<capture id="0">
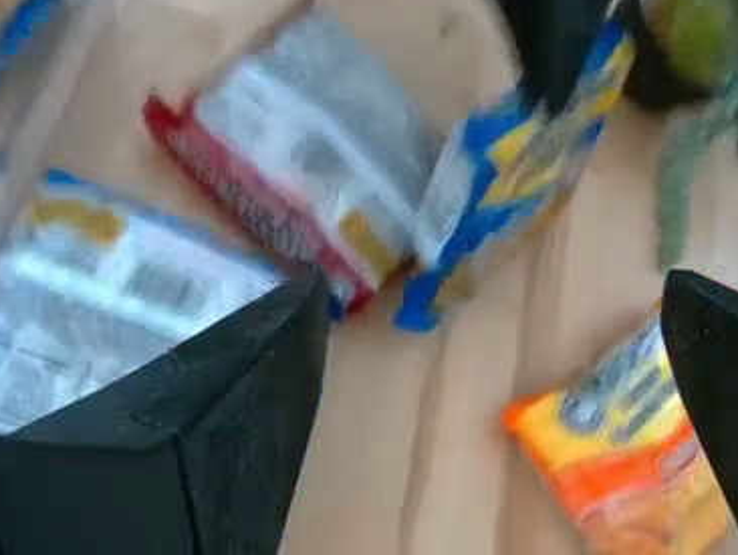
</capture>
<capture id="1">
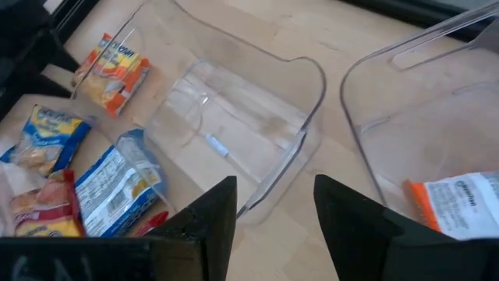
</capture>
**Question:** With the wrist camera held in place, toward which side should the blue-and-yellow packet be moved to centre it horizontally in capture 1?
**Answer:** right

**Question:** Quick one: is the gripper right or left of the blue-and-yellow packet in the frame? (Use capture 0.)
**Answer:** left

